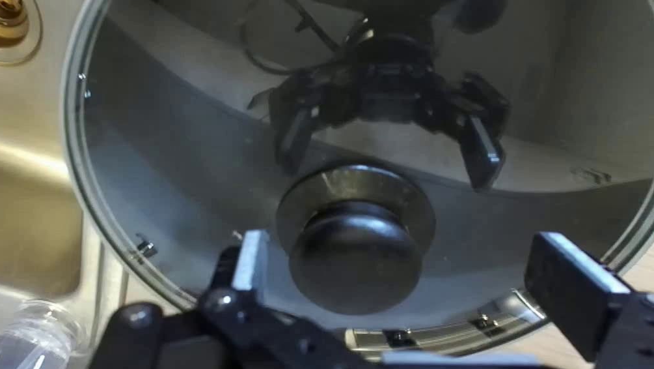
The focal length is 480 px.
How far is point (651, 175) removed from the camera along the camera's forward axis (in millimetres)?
195

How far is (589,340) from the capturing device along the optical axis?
5.18 inches

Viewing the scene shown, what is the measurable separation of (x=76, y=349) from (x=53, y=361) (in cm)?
4.0

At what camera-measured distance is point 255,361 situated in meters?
0.094

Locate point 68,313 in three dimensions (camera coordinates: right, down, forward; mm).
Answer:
(-265, 133, 476)

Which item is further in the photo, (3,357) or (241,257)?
(3,357)

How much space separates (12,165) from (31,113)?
75 millimetres

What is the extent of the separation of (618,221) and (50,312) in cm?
50.3

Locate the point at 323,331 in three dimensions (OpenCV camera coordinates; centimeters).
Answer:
(-0.1, 3.0, 9.6)

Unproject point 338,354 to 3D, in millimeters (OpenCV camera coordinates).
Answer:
(2, 32, 89)

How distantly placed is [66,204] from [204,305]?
21.66 inches

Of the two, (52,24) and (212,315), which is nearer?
(212,315)

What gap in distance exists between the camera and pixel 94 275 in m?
0.445

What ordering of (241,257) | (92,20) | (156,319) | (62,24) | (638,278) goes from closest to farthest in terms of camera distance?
(156,319) < (241,257) < (92,20) < (638,278) < (62,24)

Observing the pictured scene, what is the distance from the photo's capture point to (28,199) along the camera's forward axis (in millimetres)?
563

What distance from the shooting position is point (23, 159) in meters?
0.583

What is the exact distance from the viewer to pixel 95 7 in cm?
17.3

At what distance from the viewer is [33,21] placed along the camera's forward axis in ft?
1.647

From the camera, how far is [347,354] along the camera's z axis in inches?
3.53

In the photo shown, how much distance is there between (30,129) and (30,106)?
3.2 cm

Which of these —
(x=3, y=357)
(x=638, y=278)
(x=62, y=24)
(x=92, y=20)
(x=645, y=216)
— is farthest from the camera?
(x=62, y=24)

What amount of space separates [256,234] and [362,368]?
0.072 m

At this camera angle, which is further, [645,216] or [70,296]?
[70,296]
